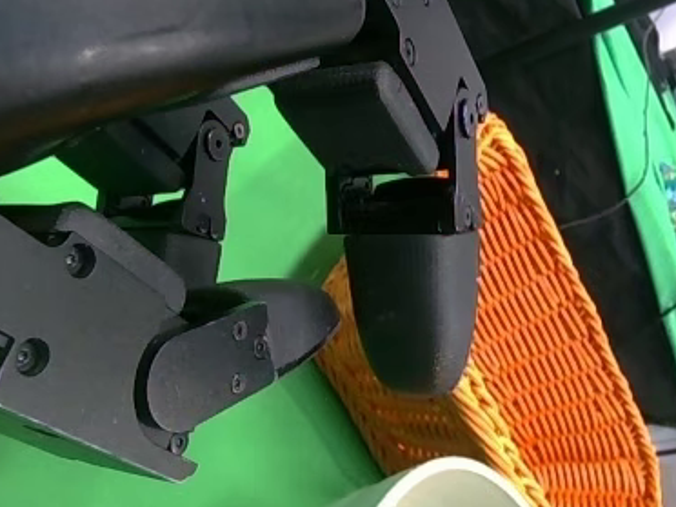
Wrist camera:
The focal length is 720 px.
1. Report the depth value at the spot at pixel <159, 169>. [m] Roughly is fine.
Roughly 0.14 meters.
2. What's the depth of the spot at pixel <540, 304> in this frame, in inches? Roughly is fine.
Estimated at 18 inches.
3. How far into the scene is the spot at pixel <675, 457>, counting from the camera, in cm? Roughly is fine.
109 centimeters from the camera.
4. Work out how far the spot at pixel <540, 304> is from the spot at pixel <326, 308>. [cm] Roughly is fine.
I'd say 34 centimeters.
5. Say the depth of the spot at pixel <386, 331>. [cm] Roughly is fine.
Roughly 15 centimeters.
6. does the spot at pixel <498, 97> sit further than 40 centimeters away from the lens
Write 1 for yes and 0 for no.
1
